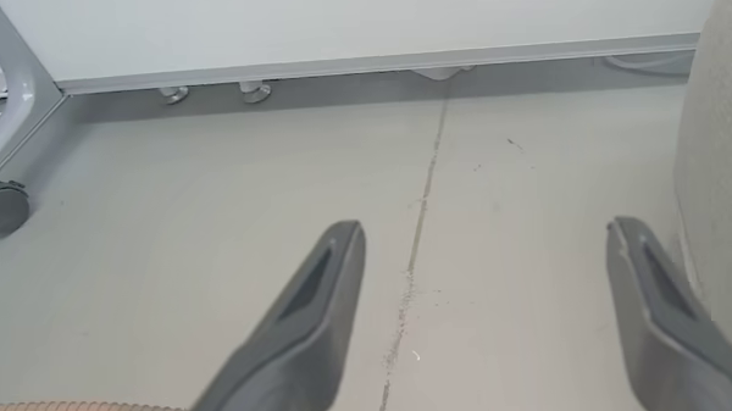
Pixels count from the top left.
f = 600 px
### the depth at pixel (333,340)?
87 millimeters

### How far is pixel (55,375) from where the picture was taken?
545 millimeters

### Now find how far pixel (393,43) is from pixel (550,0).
172 millimeters

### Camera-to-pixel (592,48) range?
588 millimeters

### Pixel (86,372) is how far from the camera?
540 millimeters

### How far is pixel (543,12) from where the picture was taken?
565 millimeters

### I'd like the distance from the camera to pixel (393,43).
627 millimeters

